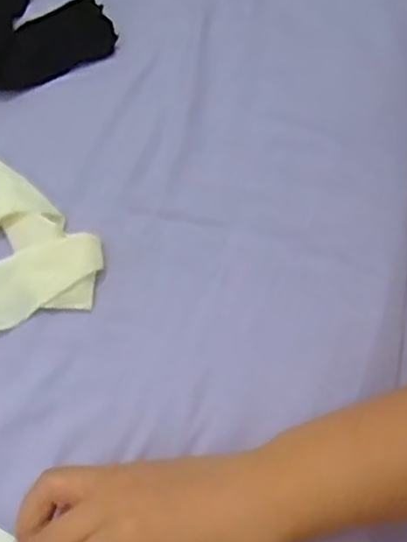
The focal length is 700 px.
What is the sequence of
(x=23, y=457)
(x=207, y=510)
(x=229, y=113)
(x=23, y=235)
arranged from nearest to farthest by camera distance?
(x=207, y=510) < (x=23, y=457) < (x=23, y=235) < (x=229, y=113)

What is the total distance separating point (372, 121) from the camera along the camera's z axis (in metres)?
0.475

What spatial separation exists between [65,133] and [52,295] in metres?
0.120

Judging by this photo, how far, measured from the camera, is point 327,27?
1.622ft

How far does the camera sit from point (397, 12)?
1.684ft

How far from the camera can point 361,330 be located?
0.414 metres

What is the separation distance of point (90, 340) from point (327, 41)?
265 millimetres

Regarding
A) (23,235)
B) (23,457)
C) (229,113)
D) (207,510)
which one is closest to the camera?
(207,510)

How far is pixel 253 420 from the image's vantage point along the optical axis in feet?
1.264

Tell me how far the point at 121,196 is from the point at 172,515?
0.209 metres

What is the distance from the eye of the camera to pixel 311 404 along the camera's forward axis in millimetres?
391

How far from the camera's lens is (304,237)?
42.9 centimetres

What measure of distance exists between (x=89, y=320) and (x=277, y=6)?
272mm

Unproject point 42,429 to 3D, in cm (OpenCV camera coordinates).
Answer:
(-8.9, 8.7, 38.5)

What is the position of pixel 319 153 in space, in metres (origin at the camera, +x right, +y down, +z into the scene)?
(0.075, -0.076, 0.452)

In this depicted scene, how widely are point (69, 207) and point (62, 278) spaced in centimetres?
5.1

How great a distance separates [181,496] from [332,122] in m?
0.266

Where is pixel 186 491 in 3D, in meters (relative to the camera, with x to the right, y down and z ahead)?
(-0.007, 0.099, 0.314)

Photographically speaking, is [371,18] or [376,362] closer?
[376,362]

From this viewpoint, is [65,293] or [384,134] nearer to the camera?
[65,293]

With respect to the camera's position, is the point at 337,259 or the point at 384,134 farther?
the point at 384,134

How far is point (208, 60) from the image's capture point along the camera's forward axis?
1.604 ft

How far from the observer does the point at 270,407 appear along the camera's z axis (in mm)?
389
